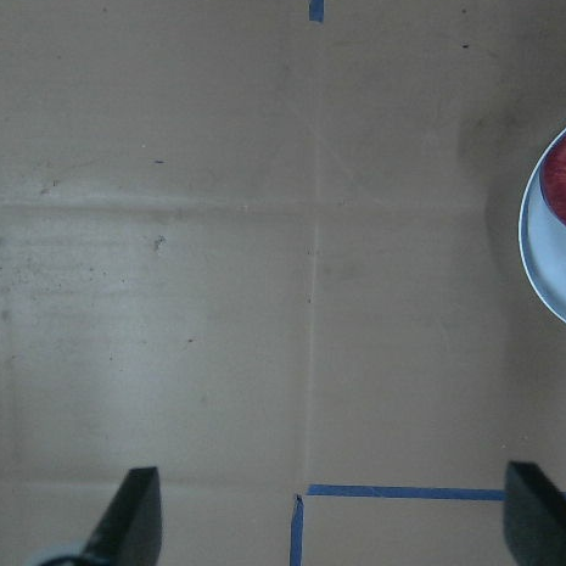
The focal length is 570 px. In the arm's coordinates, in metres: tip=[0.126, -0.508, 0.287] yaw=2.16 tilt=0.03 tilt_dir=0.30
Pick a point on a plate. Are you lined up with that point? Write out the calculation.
Plate: at (554, 252)
Where the gripper would land: (308, 300)
Error right in the picture ~ 0.187 m
Error up in the picture ~ 0.035 m
Picture right, in the arm's axes = (cos(yaw), sin(yaw)) = (cos(2.16), sin(2.16)) = (-0.556, 0.831)
Picture up, in the arm's axes = (-sin(yaw), cos(yaw)) = (-0.831, -0.556)
Move = error right * picture right + error up * picture up = 0.187 * (-0.556, 0.831) + 0.035 * (-0.831, -0.556) = (-0.133, 0.136) m
Goal = tip + move = (0.126, -0.508) + (-0.133, 0.136) = (-0.007, -0.372) m
Distance to move = sqrt((-0.133)**2 + 0.136**2) = 0.190 m
Lined up (within 0.02 m)? 0.190 >= 0.02, so no
